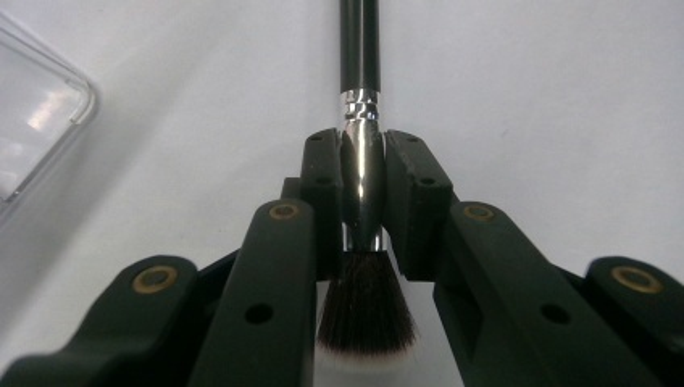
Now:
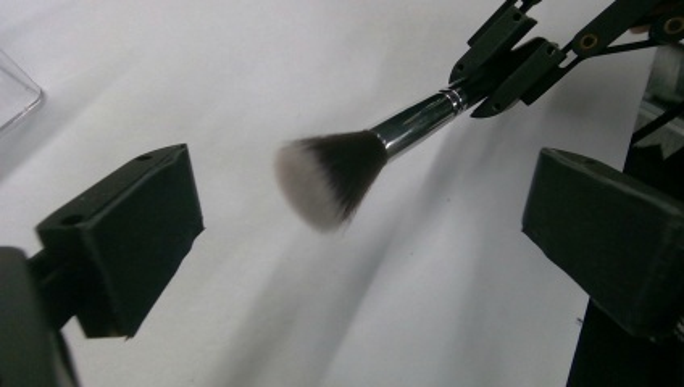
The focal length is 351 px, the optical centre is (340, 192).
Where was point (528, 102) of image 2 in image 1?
moved
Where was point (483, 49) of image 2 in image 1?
moved
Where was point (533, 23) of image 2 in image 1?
moved
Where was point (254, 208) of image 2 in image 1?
hidden
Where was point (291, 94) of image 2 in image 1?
[490, 86]
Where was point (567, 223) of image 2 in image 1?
on the gripper
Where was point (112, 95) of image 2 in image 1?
[199, 93]
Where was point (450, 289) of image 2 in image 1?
out of view
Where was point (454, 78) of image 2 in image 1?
moved
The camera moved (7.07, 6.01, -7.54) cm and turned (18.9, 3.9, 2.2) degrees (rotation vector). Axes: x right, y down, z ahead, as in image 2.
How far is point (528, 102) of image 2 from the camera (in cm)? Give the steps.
Same point in image 1: it moved, so can't triangulate
Depth by eye ≈ 14.7 cm
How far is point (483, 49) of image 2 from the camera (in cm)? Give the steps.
Same point in image 1: it moved, so can't triangulate
Depth by eye ≈ 14.3 cm
